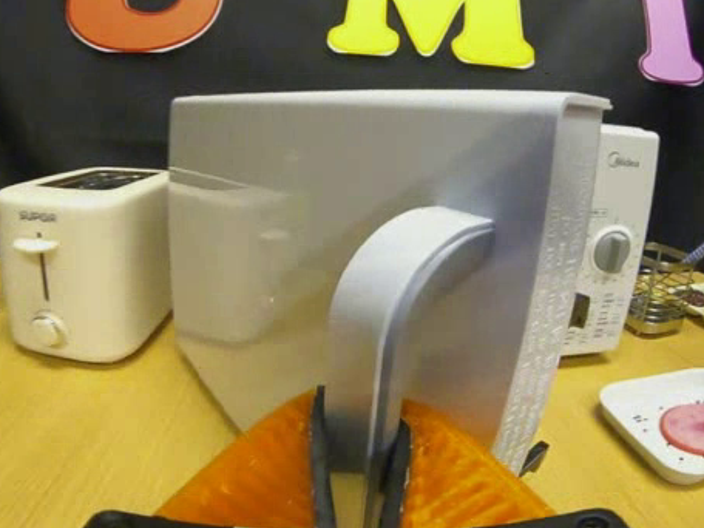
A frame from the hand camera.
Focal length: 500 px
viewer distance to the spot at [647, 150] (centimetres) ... 36.9
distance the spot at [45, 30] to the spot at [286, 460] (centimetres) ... 87.0
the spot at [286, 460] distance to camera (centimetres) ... 11.0
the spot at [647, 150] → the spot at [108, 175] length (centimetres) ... 53.4
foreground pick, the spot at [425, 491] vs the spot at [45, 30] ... spot at [425, 491]
